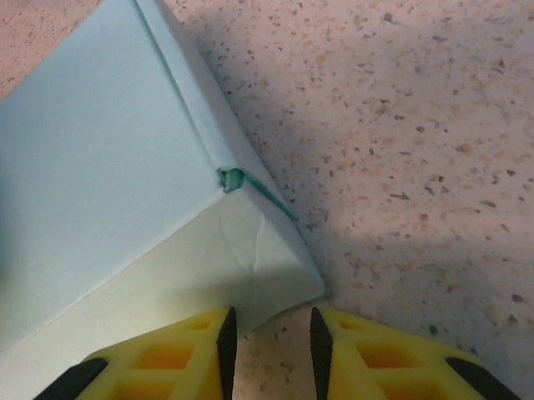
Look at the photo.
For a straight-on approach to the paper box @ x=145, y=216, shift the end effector 0.030 meters left and 0.035 meters up.
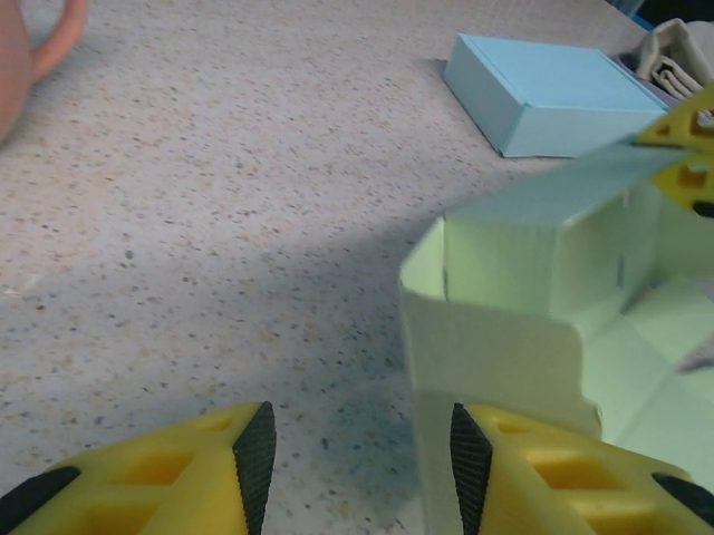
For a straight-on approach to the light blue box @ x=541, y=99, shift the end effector 0.126 meters right and 0.039 meters up.
